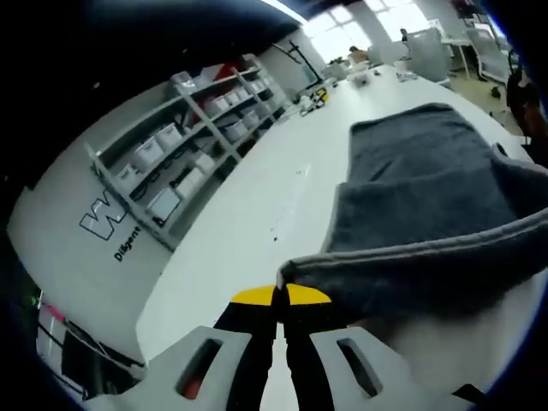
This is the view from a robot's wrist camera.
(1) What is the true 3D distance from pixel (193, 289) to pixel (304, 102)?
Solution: Around 1260 mm.
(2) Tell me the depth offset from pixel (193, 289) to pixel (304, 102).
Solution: Pixel (304, 102) sits 713 mm further back.
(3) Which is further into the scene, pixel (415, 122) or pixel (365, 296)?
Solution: Pixel (415, 122), it's more distant.
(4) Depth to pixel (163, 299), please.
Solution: Depth: 480 mm.
